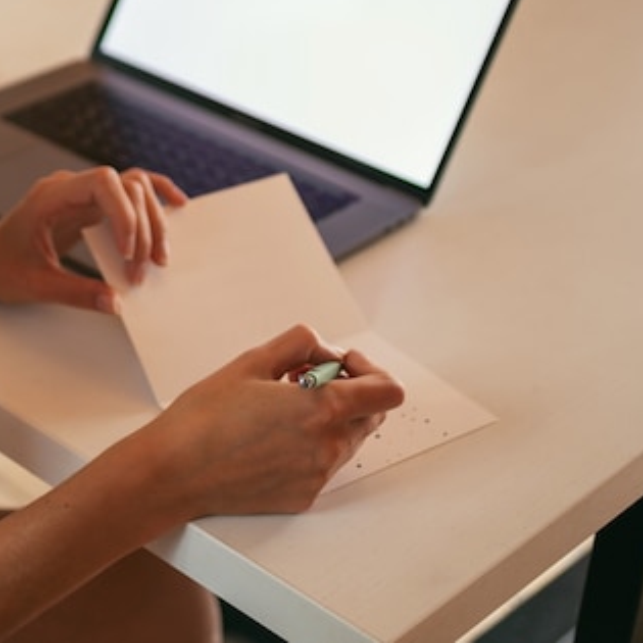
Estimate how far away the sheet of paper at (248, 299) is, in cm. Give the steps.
Edges: (83, 232), (491, 422)
Real size ≈ 30.4 cm
Size in the image = √((491 − 83)² + (422 − 232)²) = 450 px
Focal length ≈ 1650 px
Depth = focal length × real size ÷ size in the image = 1650 × 30.4 ÷ 450 = 111.5 cm
